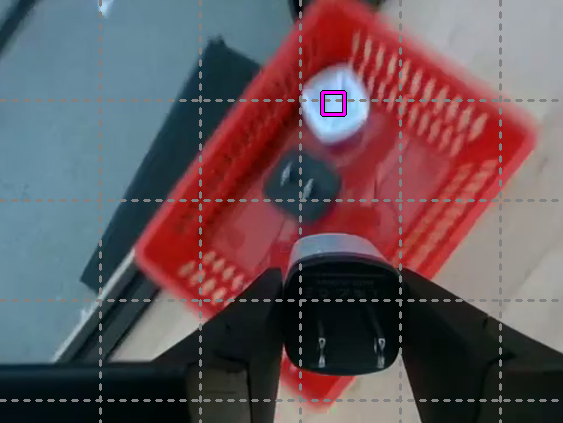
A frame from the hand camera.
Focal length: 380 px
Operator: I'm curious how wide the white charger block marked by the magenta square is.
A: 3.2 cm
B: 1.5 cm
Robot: A
